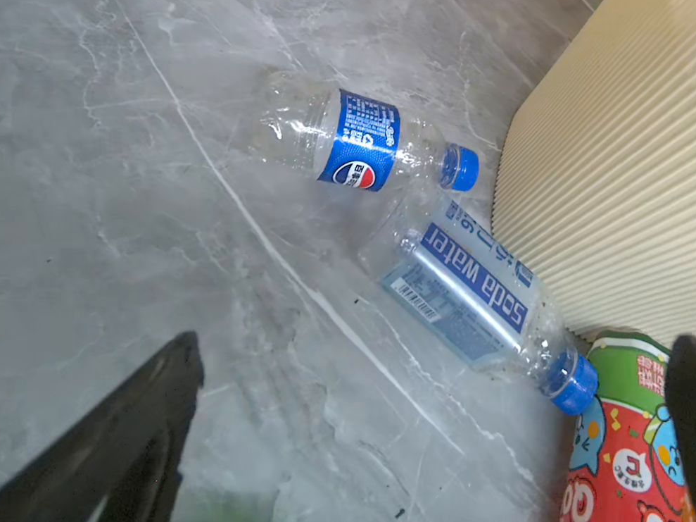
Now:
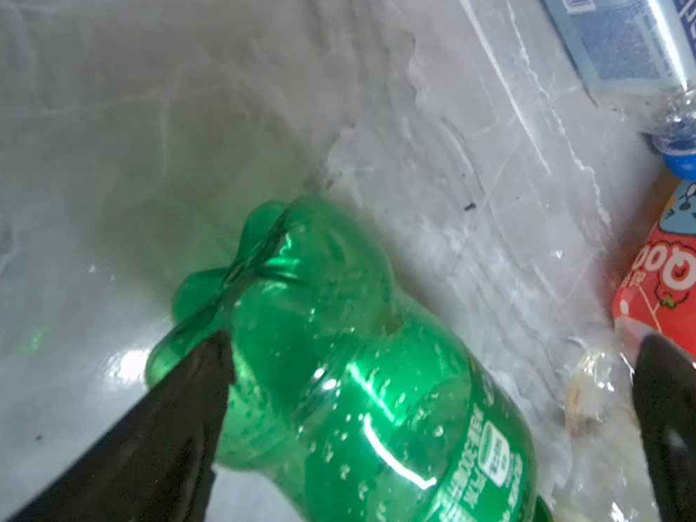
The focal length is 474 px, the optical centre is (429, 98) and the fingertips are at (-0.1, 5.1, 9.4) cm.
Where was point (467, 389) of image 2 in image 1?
out of view
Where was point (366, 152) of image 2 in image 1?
[303, 498]
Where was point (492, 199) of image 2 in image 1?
[418, 498]
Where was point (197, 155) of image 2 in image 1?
out of view
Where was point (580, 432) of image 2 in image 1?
out of view
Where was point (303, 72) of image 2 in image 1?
[245, 449]
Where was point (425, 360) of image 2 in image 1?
out of view
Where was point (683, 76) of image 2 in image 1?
[514, 342]
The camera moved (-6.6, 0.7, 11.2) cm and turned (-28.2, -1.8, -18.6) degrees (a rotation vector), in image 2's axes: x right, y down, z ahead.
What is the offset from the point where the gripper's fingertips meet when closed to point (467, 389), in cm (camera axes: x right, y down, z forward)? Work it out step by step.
In image 1: out of view, so can't triangulate
Depth ≈ 13.3 cm
Right of the camera ≈ 1.0 cm
Down from the camera ≈ 7.6 cm
Offset = (right, down, depth) - fingertips = (1.0, 7.6, 13.3) - (-0.1, 5.1, 9.4) = (1.1, 2.5, 3.9) cm
Would the fingertips close on that exact spot? no
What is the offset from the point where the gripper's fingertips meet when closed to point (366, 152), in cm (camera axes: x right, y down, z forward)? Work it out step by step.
In image 1: (303, 498)
Lens distortion: small
Corrected for the turn = (303, 498) rotated by (28.2, 1.8, 18.6) degrees = (280, 158)
Disparity in x = 280 - 366 = -86 px
Pixels from centre = 280 - 429 = -149 px
Depth = (focal length * move right - pixels from centre * move ahead) / disparity = (474 * (-6.6) - (-149) * 11.2) / (-86) = (-3128.4 - (-1668.8)) / (-86) = -1459.6 / (-86) = 17.0 cm
Right of the camera = (x - centre x) * depth / focal length = (366 - 429) * 17.0 / 474 = -2.3 cm
Down from the camera = (y - centre y) * depth / focal length = (152 - 98) * 17.0 / 474 = 1.9 cm
Offset = (right, down, depth) - fingertips = (-2.3, 1.9, 17.0) - (-0.1, 5.1, 9.4) = (-2.2, -3.2, 7.6) cm
Would the fingertips close on that exact spot? no
